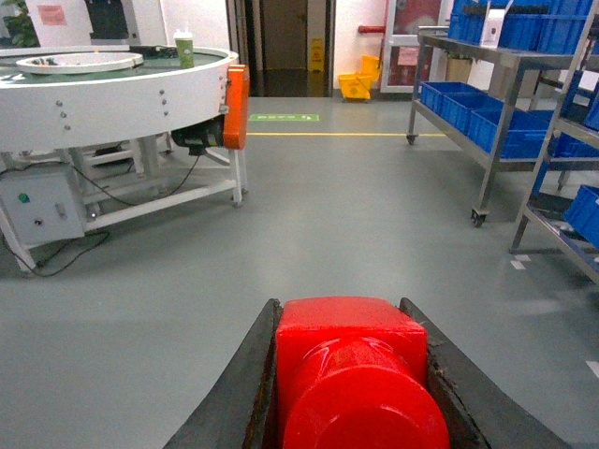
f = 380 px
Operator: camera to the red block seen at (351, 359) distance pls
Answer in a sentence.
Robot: The estimated depth of the red block seen at (351, 359) from the camera is 6.9 cm.
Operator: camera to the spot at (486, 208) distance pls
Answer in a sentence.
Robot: The estimated depth of the spot at (486, 208) from the camera is 210.4 cm.
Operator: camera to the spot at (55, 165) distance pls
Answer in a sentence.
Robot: The estimated depth of the spot at (55, 165) from the camera is 167.0 cm.
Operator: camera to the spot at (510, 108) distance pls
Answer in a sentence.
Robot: The estimated depth of the spot at (510, 108) from the camera is 181.9 cm.
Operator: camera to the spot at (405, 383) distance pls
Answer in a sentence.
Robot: The estimated depth of the spot at (405, 383) from the camera is 6.4 cm.
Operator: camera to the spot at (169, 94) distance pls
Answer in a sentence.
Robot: The estimated depth of the spot at (169, 94) from the camera is 163.2 cm.
